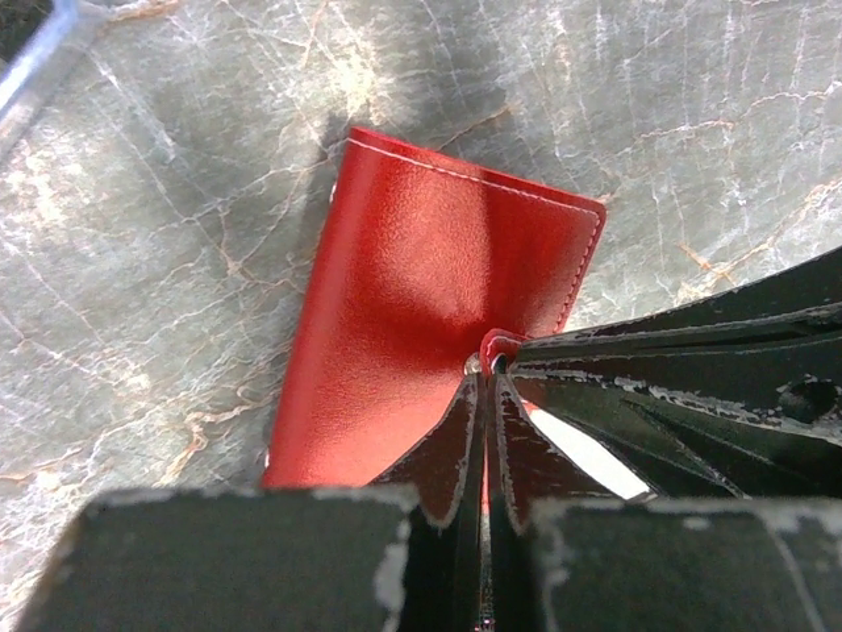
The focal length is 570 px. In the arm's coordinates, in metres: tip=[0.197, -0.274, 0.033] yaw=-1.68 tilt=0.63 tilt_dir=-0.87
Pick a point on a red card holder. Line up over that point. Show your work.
Red card holder: at (455, 244)
Going straight down, the gripper lands at: (469, 370)
Offset right in the image ≈ -0.003 m
Offset up in the image ≈ 0.037 m
Image right, in the arm's axes = (cos(yaw), sin(yaw)) = (cos(-1.68), sin(-1.68)) = (-0.109, -0.994)
Image up, in the arm's axes = (-sin(yaw), cos(yaw)) = (0.994, -0.109)
Move = offset right × image right + offset up × image up = -0.003 × (-0.109, -0.994) + 0.037 × (0.994, -0.109) = (0.037, -0.001) m
Goal = tip + move = (0.197, -0.274) + (0.037, -0.001) = (0.234, -0.275) m
Length of the move = √(0.037² + (-0.001)²) = 0.037 m
Lined up to begin with (within 0.02 m)? 0.037 ≥ 0.02, so no
